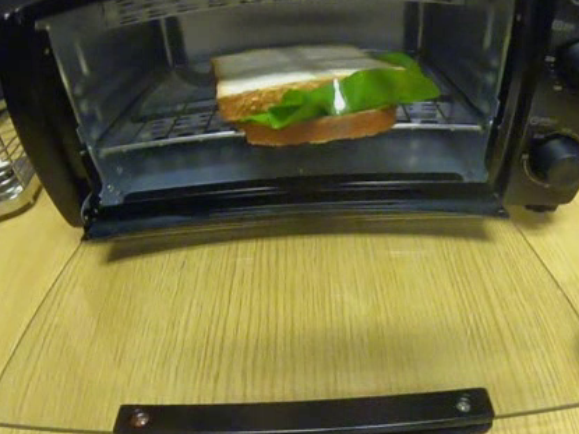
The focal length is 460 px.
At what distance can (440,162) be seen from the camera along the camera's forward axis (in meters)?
0.28

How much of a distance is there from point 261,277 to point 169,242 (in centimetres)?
7.3

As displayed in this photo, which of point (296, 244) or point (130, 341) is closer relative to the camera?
point (130, 341)

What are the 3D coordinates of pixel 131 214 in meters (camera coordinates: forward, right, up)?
(0.260, -0.092, 0.006)

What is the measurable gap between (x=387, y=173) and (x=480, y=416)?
0.17m

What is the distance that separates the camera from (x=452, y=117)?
0.28m

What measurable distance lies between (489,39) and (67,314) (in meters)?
0.30

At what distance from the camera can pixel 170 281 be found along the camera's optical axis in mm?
254

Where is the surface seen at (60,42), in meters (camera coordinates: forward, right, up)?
(0.206, -0.121, 0.115)

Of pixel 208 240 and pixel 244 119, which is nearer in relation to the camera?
pixel 244 119

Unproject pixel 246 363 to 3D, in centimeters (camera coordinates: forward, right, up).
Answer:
(20.2, -2.1, -7.7)

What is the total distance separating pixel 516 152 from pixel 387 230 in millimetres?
95

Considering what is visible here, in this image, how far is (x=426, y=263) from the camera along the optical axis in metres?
0.25

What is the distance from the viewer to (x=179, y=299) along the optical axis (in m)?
0.24

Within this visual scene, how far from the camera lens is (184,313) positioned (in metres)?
0.23

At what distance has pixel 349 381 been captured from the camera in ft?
0.62

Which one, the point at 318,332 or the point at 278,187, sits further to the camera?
the point at 278,187

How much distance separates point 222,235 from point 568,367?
21.6 cm

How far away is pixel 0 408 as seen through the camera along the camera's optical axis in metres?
0.19

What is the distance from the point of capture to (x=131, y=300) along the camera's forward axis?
0.801ft

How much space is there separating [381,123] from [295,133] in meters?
0.04
